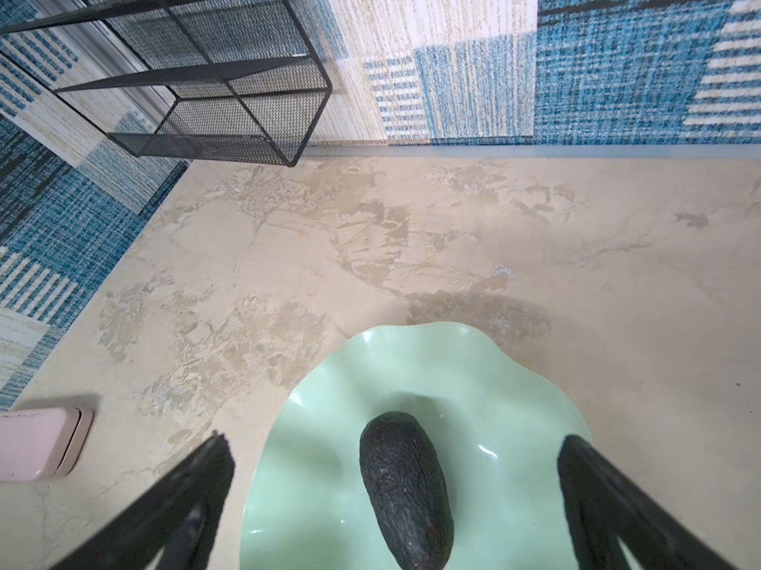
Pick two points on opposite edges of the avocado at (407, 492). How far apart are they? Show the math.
True size ~ 5.0 cm
Edge pixels: (372, 505), (444, 480)
Size in the image = sqrt((444 - 372)**2 + (505 - 480)**2) = 76 px
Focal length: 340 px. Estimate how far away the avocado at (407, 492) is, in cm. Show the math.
Distance = focal length * true size / size in the image = 340 * 5.0 / 76 = 22.4 cm
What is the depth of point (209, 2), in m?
0.41
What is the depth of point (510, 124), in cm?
40.7
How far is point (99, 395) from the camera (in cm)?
41.1
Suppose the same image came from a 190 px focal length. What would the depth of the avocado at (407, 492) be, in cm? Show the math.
Distance = focal length * true size / size in the image = 190 * 5.0 / 76 = 12.5 cm
